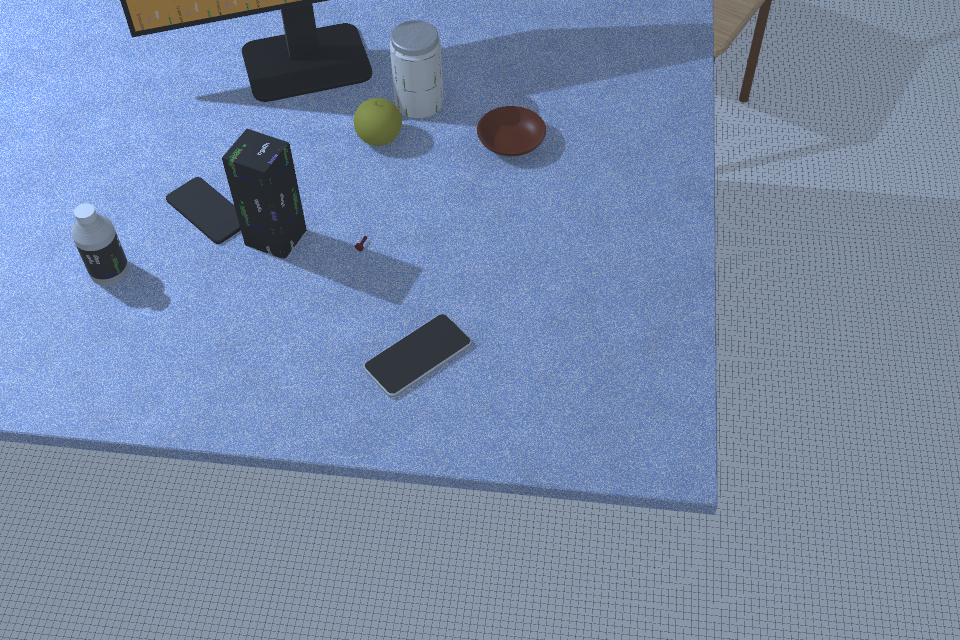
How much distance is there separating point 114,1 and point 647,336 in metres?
1.265

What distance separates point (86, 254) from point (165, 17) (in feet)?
1.538

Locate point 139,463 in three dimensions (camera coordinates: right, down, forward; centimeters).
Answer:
(-78.2, 32.9, 255.6)

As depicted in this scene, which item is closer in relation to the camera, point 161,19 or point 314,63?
point 161,19

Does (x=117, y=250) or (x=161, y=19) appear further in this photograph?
(x=161, y=19)

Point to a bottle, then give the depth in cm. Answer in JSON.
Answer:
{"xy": [99, 246], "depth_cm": 166.7}

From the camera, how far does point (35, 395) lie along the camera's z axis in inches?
63.39

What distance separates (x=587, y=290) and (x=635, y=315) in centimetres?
8.5

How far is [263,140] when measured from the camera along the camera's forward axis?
1649mm

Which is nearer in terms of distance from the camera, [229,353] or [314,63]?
[229,353]

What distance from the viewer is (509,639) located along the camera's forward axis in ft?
7.526

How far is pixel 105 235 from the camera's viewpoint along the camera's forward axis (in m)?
1.665

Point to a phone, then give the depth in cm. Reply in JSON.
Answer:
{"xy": [205, 209], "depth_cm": 182.0}

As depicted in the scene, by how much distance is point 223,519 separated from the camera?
246.7 centimetres

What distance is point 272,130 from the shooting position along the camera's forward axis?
194.4cm

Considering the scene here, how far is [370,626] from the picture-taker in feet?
7.591

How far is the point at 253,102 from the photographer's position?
198.9 cm

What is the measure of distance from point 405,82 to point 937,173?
184.7 centimetres

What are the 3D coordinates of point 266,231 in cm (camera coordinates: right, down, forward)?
(-33.0, -13.7, 172.4)
